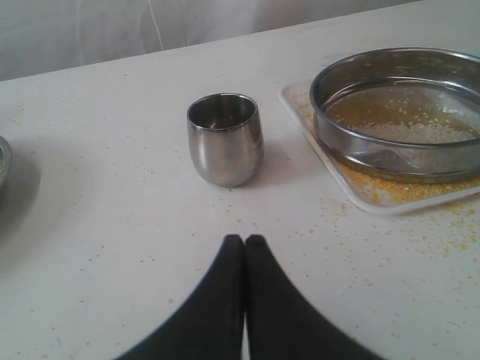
Input: Is the small steel cup over 6.2 in across? Reply YES or NO.
Output: NO
Input: Taking the sieve as reference, does the small steel cup lie to the right or left of it in the picture?
Output: left
